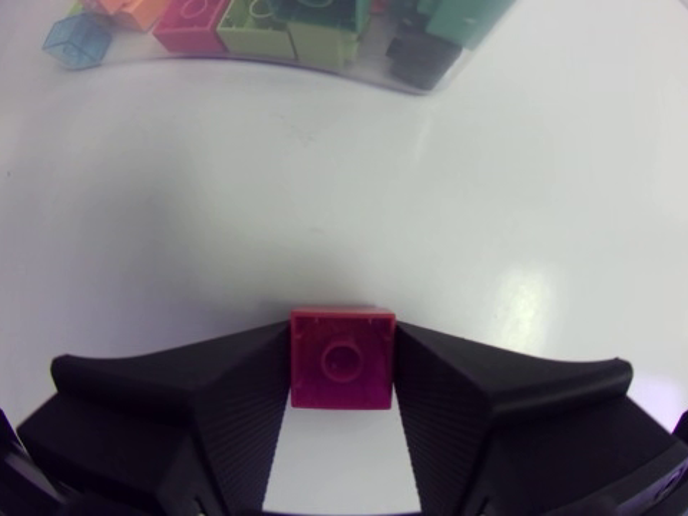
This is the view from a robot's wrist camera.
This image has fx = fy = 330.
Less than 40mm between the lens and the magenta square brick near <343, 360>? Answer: no
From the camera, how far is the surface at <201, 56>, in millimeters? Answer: Close to 118mm.
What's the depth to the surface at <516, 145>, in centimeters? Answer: Approximately 12.2cm.
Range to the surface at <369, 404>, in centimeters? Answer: Depth: 9.2cm.
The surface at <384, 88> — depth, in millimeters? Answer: It's 122mm away.
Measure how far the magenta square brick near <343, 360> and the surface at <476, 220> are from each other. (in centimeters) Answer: Roughly 7.4cm.
